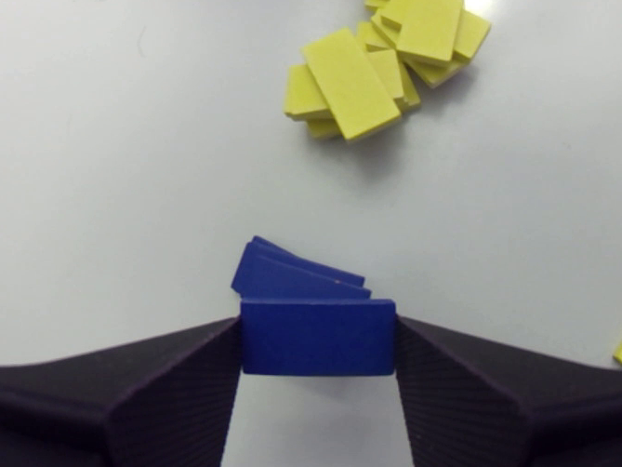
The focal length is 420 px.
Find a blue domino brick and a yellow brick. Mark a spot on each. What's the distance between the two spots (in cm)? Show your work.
Blue domino brick: pixel (307, 337), depth ≈ 13.8 cm
Yellow brick: pixel (352, 87), depth ≈ 14.4 cm
Offset in the image plane ≈ 8.7 cm
Depth offset = 14.4 - 13.8 = 0.6 cm
Distance = sqrt(offset in the image plane^2 + depth offset^2) = sqrt(8.7^2 + 0.6^2) = 8.7 cm
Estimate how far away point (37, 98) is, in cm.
23.2
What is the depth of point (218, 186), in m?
0.188
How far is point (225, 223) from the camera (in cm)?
18.5
